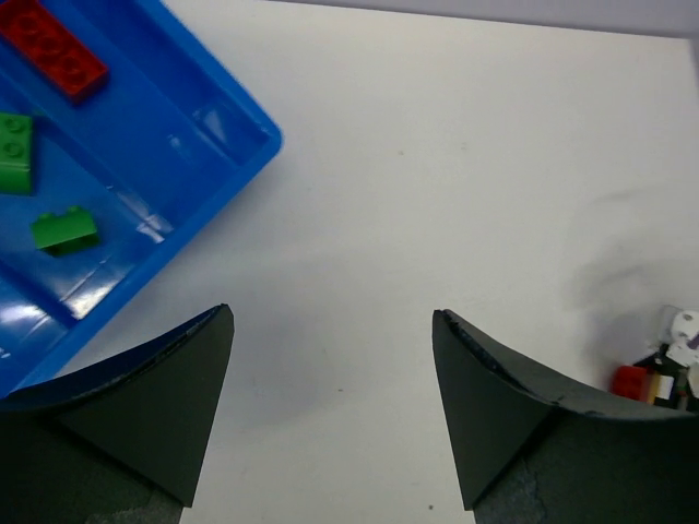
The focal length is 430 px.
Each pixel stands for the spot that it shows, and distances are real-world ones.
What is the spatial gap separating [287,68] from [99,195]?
0.626 ft

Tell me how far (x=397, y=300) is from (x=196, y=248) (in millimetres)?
185

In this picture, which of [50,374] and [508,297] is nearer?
[50,374]

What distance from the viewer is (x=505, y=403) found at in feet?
0.268

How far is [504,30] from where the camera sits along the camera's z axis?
497 millimetres

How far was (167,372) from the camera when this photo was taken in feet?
0.318

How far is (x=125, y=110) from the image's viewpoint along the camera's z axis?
0.311 meters

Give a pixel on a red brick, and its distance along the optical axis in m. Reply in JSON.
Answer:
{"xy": [52, 52], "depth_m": 0.277}

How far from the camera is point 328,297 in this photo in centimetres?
37.4

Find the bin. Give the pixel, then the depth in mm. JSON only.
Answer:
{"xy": [218, 109], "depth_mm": 289}

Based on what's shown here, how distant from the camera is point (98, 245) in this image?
0.297m

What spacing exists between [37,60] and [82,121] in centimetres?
4.2

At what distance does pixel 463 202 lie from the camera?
1.471 feet

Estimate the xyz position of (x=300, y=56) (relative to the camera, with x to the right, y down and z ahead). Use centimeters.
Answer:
(-4.2, -18.8, 38.2)

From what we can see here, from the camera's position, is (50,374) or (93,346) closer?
(50,374)

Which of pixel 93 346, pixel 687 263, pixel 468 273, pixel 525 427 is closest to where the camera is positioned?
pixel 525 427

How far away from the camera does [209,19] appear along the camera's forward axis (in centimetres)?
35.0

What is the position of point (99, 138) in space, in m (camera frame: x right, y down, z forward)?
(-0.177, -0.091, 0.303)

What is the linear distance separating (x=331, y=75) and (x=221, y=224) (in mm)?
175
